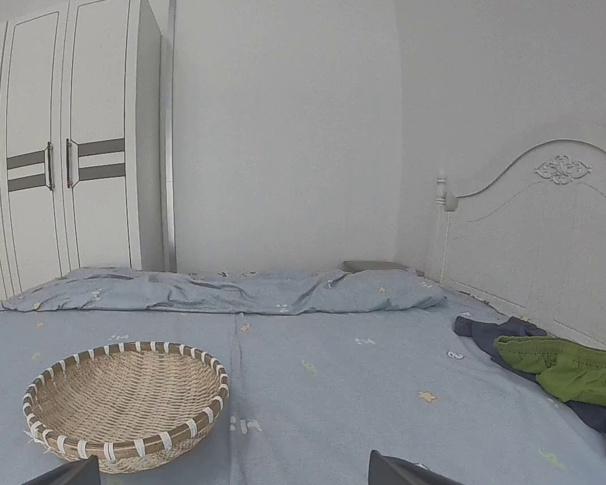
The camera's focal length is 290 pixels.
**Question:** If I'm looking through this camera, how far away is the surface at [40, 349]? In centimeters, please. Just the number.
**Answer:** 46.7

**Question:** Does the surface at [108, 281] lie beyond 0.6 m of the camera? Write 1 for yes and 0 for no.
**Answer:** 1

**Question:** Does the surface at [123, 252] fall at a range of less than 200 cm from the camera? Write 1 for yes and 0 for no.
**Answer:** 1

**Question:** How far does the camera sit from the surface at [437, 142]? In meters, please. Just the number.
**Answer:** 1.678

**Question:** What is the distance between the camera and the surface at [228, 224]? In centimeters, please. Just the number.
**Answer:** 187.1

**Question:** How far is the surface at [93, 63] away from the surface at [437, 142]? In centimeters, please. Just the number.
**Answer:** 181.6

